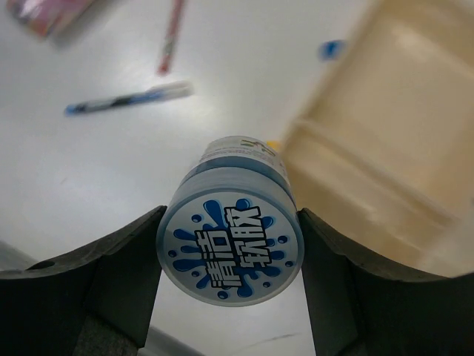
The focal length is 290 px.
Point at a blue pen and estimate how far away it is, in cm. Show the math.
Pixel: (180, 89)
Edge pixels: (65, 112), (190, 87)
Apparent size = sqrt((190 - 65)^2 + (112 - 87)^2) = 127 px
Actual size ≈ 14.6 cm
Distance from the camera = focal length * actual size / apparent size = 290 * 14.6 / 127 = 33.3 cm
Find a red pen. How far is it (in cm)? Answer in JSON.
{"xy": [172, 36], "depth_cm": 31.1}
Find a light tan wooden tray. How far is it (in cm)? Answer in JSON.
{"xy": [378, 153], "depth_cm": 31.5}
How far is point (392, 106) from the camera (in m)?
0.31
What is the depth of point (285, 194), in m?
0.12
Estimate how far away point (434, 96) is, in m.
0.30
